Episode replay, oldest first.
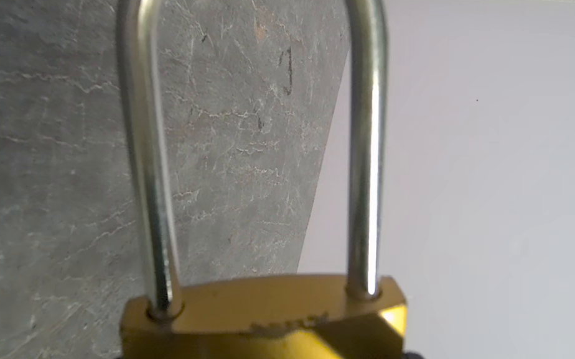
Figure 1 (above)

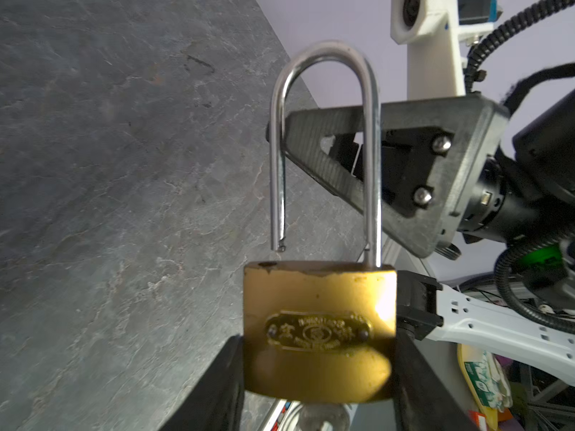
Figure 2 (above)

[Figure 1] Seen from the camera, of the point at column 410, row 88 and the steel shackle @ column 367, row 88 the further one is the point at column 410, row 88.
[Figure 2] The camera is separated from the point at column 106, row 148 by 285 millimeters.
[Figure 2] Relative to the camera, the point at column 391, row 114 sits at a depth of 94 millimeters.
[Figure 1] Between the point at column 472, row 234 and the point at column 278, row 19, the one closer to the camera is the point at column 278, row 19.
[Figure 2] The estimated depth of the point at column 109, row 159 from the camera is 284 millimeters.
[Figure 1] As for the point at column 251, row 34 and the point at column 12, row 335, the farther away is the point at column 251, row 34.
